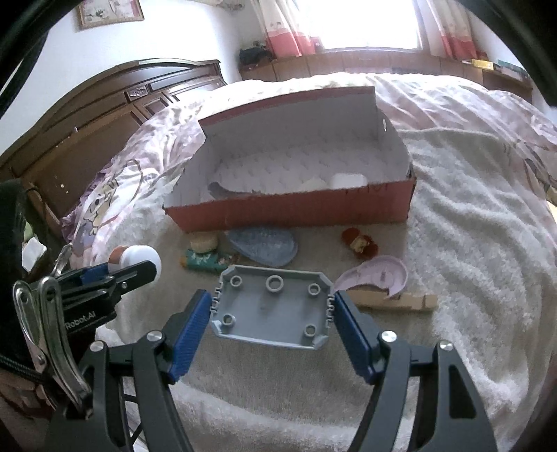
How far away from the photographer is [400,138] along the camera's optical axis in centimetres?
17.8

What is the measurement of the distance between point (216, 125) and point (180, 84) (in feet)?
4.566

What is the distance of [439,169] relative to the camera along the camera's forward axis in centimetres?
20.1

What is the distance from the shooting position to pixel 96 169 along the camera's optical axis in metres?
0.682

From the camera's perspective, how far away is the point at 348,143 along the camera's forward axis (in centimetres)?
28.0

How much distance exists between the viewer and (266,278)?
0.123 metres

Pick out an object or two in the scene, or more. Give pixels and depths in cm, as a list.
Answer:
- wooden block [407, 301]: 13.1 cm
- blue oval lid [263, 247]: 20.5 cm
- red box [296, 209]: 19.4 cm
- green tube [205, 261]: 21.9 cm
- grey studded plate [273, 306]: 11.4 cm
- small red toy [360, 243]: 17.0 cm

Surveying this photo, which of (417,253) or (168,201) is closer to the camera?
(417,253)

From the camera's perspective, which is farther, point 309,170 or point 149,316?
point 309,170

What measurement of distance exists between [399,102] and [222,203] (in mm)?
426

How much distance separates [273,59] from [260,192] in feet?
8.055

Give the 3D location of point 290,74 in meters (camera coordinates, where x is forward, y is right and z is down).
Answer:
(1.823, 0.230, -1.792)

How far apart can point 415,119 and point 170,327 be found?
45.1 centimetres

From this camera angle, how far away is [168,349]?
6.5cm

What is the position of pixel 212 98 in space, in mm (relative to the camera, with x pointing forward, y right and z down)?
(815, -266, -654)

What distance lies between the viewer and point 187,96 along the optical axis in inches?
47.13

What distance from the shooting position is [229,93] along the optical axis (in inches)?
34.43

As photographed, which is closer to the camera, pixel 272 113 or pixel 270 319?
pixel 270 319
